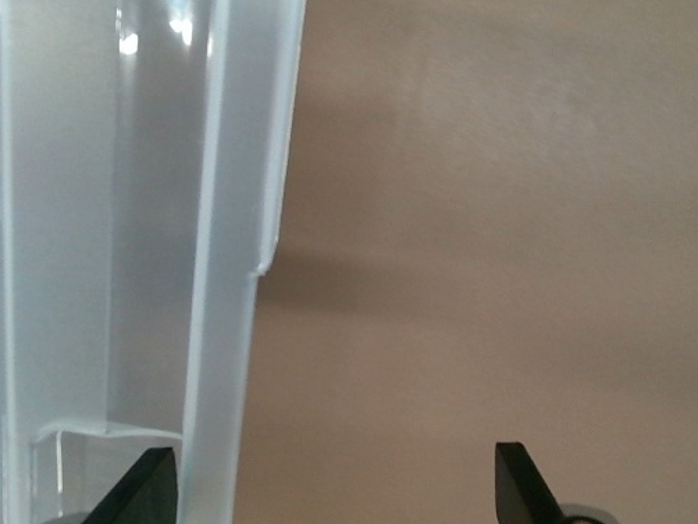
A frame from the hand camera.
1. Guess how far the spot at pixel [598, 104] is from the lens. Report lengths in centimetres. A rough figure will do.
Somewhere near 28 centimetres.
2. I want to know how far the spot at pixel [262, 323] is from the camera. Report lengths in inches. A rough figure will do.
13 inches.
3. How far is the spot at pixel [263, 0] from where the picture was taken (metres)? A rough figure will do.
Its depth is about 0.14 metres.
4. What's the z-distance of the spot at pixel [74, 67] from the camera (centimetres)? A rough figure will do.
Its depth is about 23 centimetres.
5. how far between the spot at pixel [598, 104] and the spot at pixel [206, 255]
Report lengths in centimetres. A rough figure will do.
I'd say 23 centimetres.
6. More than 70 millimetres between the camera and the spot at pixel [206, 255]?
yep
